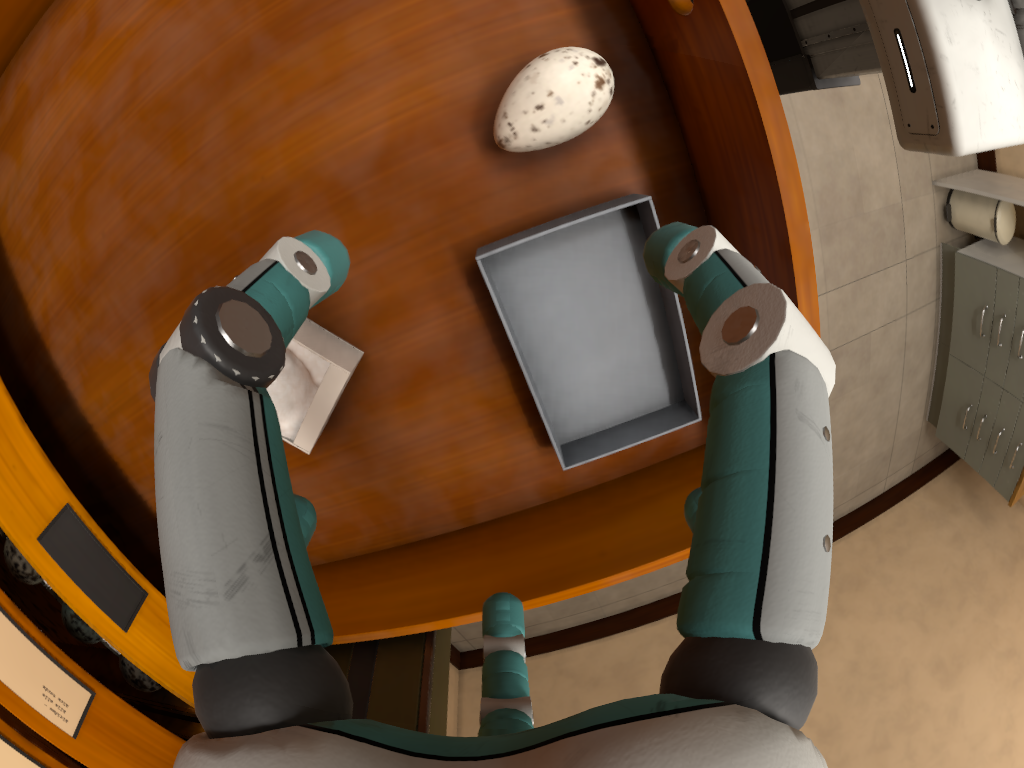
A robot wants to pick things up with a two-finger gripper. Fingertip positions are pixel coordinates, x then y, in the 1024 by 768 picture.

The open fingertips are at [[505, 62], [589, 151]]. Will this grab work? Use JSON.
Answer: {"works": true}

